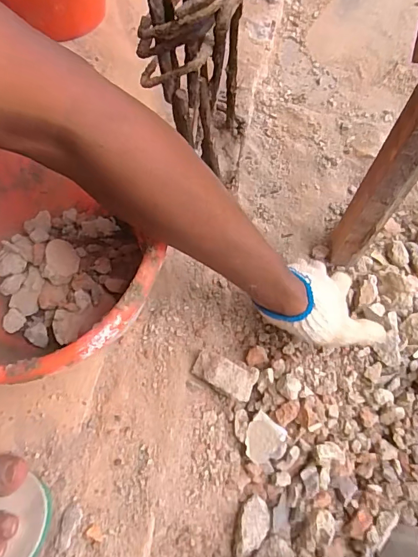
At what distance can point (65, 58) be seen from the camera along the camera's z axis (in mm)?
216

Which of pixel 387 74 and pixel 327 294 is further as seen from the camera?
pixel 387 74

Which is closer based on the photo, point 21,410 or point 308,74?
point 21,410

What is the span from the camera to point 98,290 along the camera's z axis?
47.7 centimetres

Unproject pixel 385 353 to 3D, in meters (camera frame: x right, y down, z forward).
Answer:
(0.205, 0.085, 0.487)

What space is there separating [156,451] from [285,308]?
20.2 centimetres

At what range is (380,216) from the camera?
46.1 centimetres

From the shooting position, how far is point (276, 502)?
0.457 m

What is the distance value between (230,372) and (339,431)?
0.464 feet

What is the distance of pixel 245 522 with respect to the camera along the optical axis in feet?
1.458

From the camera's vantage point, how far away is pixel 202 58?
0.326 meters

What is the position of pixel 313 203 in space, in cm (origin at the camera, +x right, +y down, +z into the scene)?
(15.9, -11.6, 61.3)

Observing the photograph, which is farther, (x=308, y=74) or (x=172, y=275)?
(x=308, y=74)

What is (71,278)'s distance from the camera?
486 millimetres

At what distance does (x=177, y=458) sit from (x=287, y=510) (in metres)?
0.123

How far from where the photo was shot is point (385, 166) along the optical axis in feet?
1.330

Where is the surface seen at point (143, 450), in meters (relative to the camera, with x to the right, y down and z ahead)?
(-0.065, 0.171, 0.457)

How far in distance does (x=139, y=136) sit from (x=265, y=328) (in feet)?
1.115

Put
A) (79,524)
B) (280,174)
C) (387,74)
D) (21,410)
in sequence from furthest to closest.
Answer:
(387,74), (280,174), (21,410), (79,524)

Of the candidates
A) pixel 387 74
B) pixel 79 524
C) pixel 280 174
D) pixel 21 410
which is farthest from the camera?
pixel 387 74

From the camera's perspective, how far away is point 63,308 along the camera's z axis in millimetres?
473

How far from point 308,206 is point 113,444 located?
39.8 cm

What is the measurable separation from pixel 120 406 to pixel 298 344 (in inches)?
8.19
